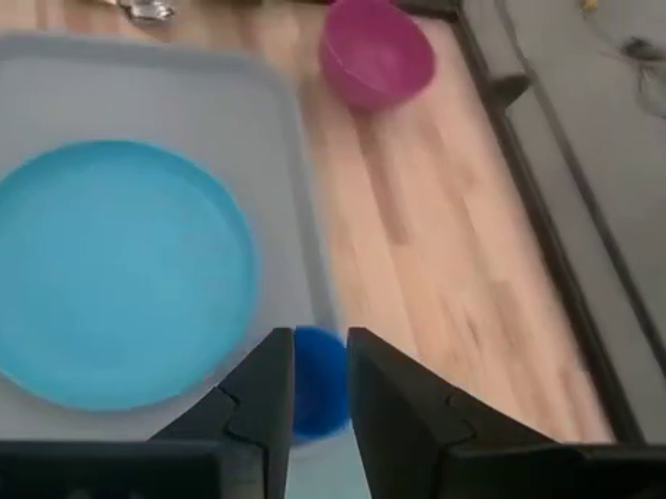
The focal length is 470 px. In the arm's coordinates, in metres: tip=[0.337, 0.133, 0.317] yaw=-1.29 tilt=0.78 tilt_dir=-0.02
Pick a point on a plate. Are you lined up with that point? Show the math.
Plate: at (106, 273)
Going straight down, the gripper lands at: (177, 423)
Offset right in the image ≈ -0.074 m
Offset up in the image ≈ 0.129 m
Image right, in the arm's axes = (cos(yaw), sin(yaw)) = (cos(-1.29), sin(-1.29)) = (0.277, -0.961)
Image up, in the arm's axes = (-sin(yaw), cos(yaw)) = (0.961, 0.277)
Move = offset right * image right + offset up * image up = -0.074 * (0.277, -0.961) + 0.129 * (0.961, 0.277) = (0.103, 0.107) m
New position = tip + move = (0.337, 0.133) + (0.103, 0.107) = (0.440, 0.240) m
Distance to move = sqrt(0.103^2 + 0.107^2) = 0.149 m
Lined up (within 0.02 m)? 0.149 >= 0.02, so no
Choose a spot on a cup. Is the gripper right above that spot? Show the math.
Cup: at (317, 380)
Going straight down, the gripper lands at: (177, 423)
Offset right in the image ≈ 0.108 m
Offset up in the image ≈ 0.033 m
Image right, in the arm's axes = (cos(yaw), sin(yaw)) = (cos(-1.29), sin(-1.29)) = (0.277, -0.961)
Image up, in the arm's axes = (-sin(yaw), cos(yaw)) = (0.961, 0.277)
Move = offset right * image right + offset up * image up = 0.108 * (0.277, -0.961) + 0.033 * (0.961, 0.277) = (0.062, -0.095) m
New position = tip + move = (0.337, 0.133) + (0.062, -0.095) = (0.399, 0.038) m
Distance to move = sqrt(0.062^2 + (-0.095)^2) = 0.113 m
Lined up (within 0.02 m)? 0.113 >= 0.02, so no
